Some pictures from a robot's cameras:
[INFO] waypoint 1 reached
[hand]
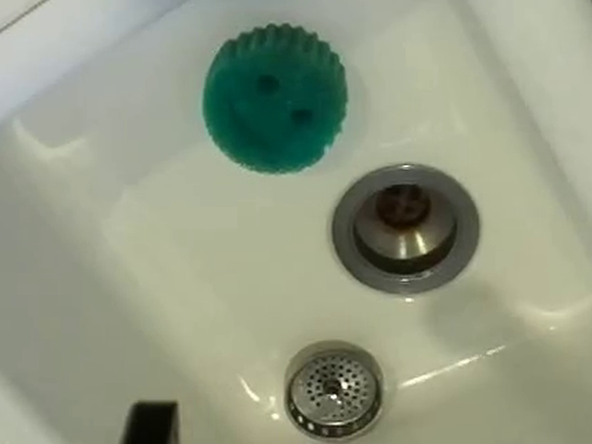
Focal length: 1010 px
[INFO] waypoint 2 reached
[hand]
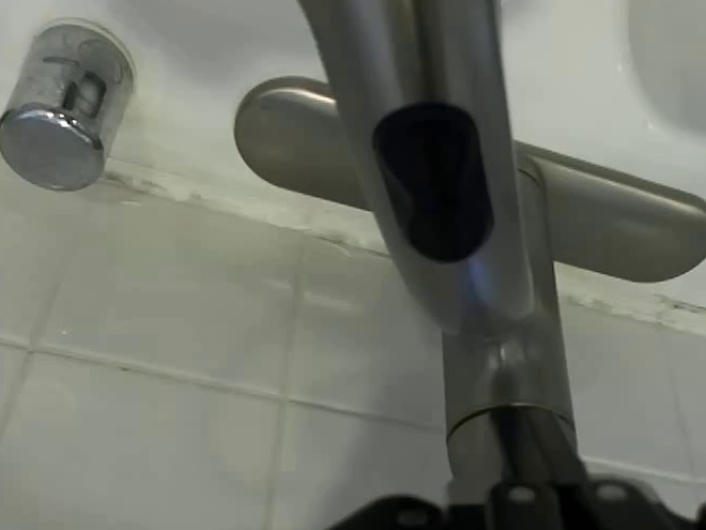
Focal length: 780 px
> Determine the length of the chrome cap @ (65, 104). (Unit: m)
~0.075 m
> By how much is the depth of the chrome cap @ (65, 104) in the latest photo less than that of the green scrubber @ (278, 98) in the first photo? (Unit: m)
0.386 m
